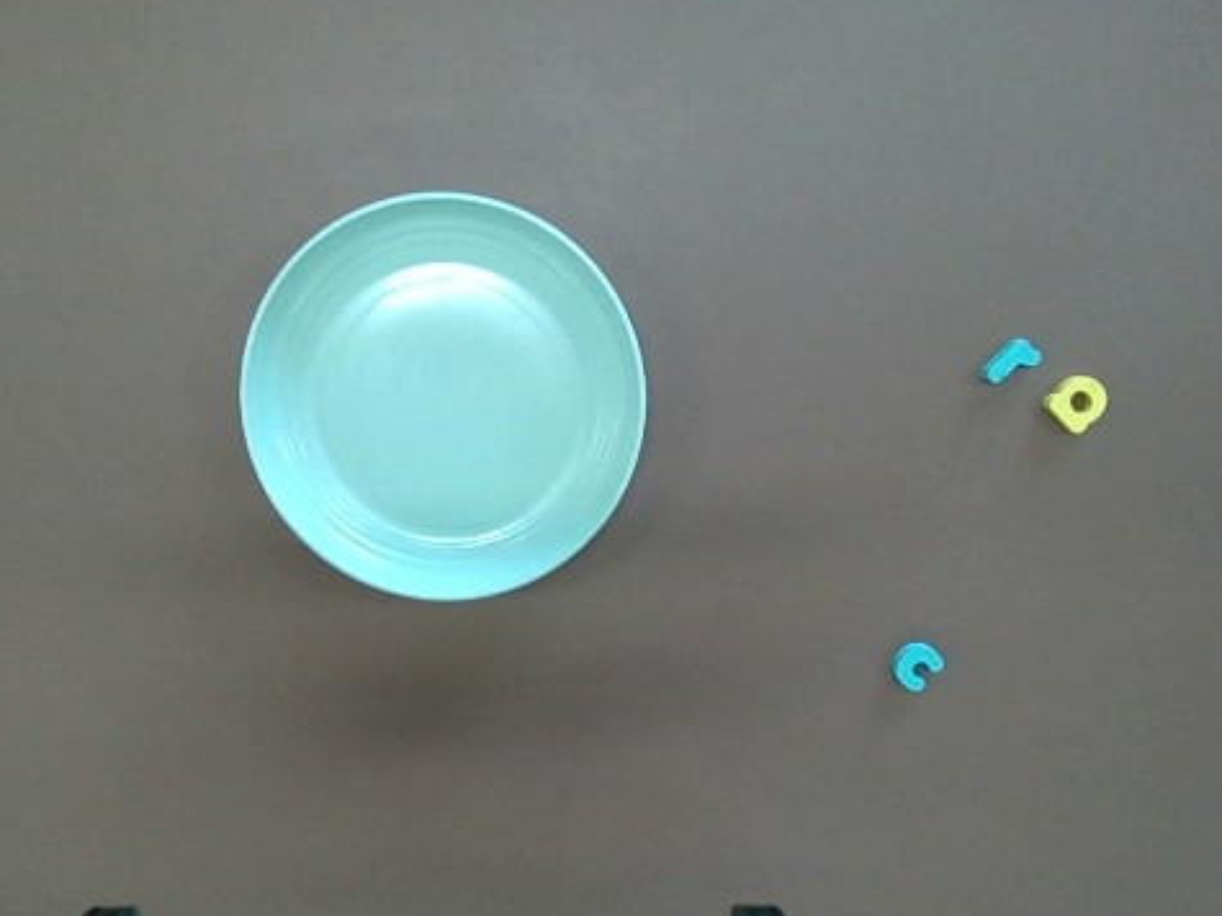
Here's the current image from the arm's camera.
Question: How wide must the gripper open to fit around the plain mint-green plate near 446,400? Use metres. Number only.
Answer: 0.195

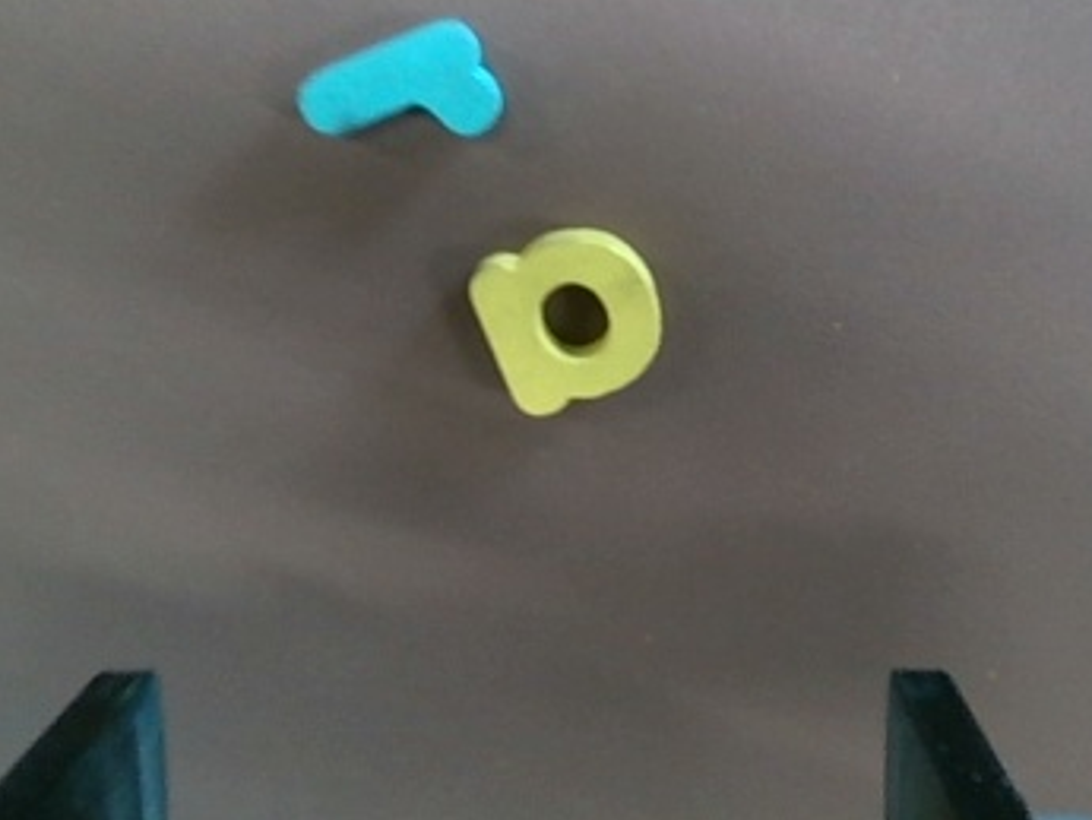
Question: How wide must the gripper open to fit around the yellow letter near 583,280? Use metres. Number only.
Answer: 0.025

